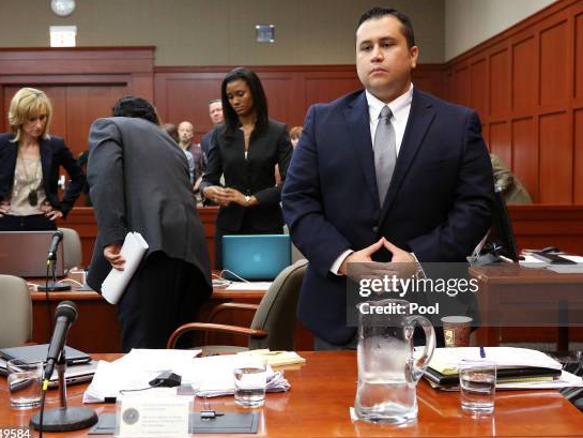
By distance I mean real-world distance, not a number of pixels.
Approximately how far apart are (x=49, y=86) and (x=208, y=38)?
6.88 feet

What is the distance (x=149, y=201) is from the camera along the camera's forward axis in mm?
3179

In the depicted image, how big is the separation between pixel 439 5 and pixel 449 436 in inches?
382

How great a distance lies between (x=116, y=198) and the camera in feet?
10.3

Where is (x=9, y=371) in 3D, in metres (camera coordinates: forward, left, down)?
(1.78, 0.60, 0.32)

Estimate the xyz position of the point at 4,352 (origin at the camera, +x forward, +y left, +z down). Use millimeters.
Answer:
(2085, 714, 333)

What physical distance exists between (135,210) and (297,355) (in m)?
1.29

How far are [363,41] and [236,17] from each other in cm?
865

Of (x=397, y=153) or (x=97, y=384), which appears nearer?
(x=97, y=384)

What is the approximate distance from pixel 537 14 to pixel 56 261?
5427mm

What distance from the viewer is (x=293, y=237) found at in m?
2.34

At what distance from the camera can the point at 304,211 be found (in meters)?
2.31

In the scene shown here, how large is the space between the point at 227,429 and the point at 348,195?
906 millimetres

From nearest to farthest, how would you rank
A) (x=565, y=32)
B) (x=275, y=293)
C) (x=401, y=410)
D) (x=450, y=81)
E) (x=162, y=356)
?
(x=401, y=410) < (x=162, y=356) < (x=275, y=293) < (x=565, y=32) < (x=450, y=81)

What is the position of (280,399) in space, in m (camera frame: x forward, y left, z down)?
(1.77, 0.02, 0.38)

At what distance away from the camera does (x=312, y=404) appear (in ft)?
5.66

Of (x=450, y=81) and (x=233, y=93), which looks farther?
(x=450, y=81)

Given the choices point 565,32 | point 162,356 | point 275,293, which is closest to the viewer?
point 162,356

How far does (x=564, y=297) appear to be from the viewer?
3.18m

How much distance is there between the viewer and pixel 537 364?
1.85 meters

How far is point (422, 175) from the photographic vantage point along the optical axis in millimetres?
2275

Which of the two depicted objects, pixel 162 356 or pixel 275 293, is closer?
pixel 162 356

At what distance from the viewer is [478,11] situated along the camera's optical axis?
9178 mm
